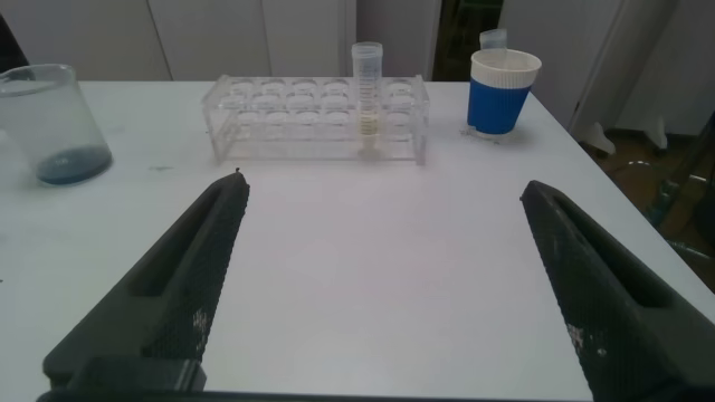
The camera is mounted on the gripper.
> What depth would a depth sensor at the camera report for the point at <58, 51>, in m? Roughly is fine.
1.19
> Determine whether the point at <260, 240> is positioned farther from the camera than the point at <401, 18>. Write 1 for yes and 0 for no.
0
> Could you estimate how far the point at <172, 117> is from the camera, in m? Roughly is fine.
0.51
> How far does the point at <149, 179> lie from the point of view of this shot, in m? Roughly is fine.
0.40
